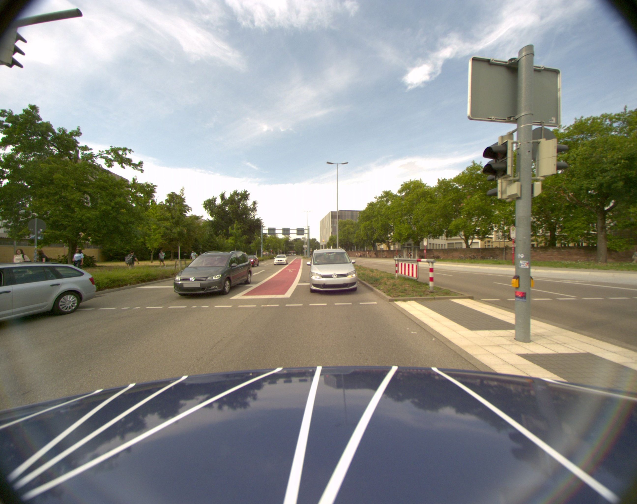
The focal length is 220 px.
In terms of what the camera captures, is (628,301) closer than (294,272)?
Yes

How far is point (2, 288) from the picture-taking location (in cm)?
508

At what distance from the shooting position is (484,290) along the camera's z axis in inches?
341

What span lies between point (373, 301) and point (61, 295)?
893cm

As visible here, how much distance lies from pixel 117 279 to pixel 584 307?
17378 mm

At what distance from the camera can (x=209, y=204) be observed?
186ft

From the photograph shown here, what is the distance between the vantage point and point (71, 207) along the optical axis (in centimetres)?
1670

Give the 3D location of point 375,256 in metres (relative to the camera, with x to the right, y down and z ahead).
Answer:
(16.41, 0.48, 66.07)

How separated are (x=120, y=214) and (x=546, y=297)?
2603cm

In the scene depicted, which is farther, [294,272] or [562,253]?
[562,253]

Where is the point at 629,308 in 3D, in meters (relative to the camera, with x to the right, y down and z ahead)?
(8.08, 1.41, 5.83)

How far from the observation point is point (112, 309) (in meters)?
7.23

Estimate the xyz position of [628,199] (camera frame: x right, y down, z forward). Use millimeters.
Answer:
(22104, -3908, 16004)

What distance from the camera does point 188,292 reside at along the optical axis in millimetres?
8004

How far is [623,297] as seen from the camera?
7.02 metres

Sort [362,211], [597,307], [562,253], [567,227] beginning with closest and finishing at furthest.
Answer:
[597,307], [567,227], [562,253], [362,211]

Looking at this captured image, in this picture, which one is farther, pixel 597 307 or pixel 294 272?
pixel 294 272

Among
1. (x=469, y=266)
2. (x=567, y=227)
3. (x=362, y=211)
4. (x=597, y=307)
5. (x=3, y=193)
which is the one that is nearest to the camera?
(x=597, y=307)

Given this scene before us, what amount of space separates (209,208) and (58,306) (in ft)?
179

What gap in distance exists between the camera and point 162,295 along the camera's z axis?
955cm

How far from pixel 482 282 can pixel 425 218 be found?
33234 millimetres

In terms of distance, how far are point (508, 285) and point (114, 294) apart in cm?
1737

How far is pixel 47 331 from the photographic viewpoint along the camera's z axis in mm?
5292
